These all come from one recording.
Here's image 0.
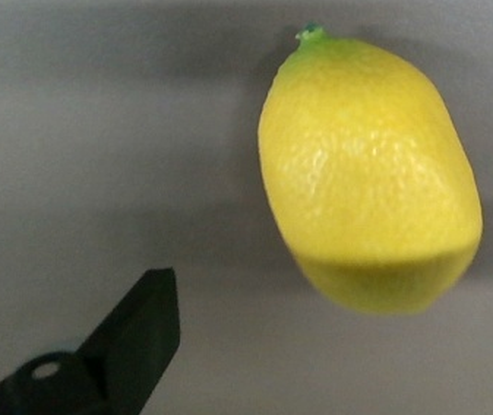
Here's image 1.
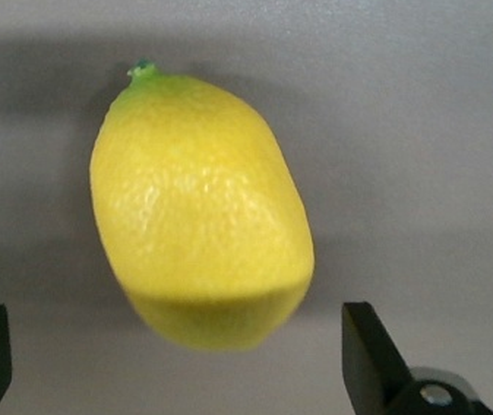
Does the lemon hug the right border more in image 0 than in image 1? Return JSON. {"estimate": "yes"}
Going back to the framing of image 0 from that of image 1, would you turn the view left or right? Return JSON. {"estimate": "left"}
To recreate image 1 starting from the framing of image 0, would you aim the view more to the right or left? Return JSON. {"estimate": "right"}
